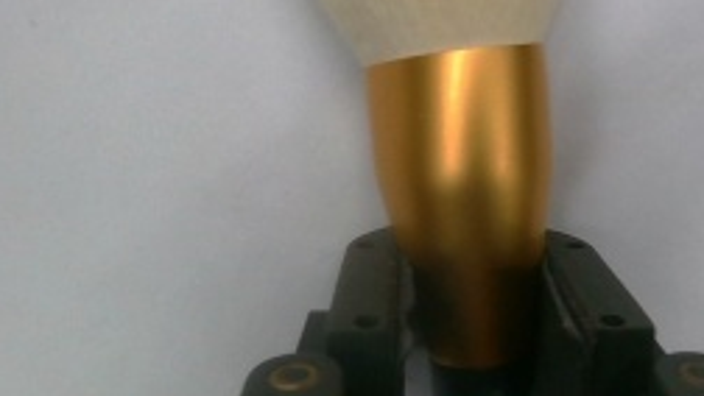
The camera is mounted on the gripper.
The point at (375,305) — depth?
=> 7.0 centimeters.
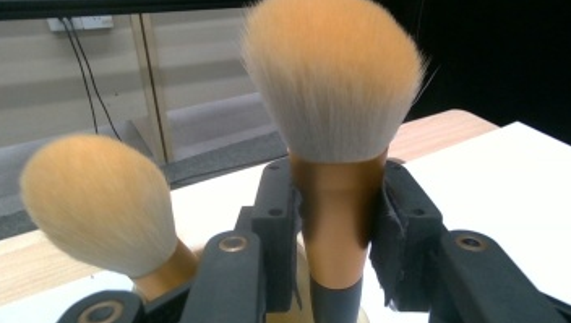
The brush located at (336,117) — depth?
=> 7.2 centimeters.
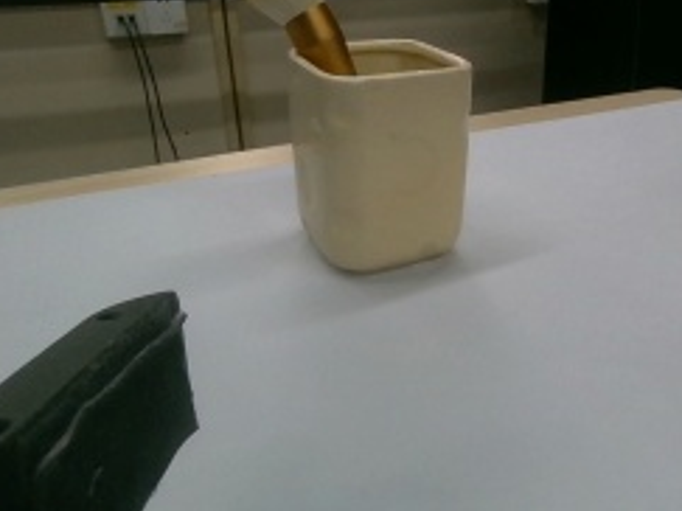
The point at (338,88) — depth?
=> 28.5 centimeters.
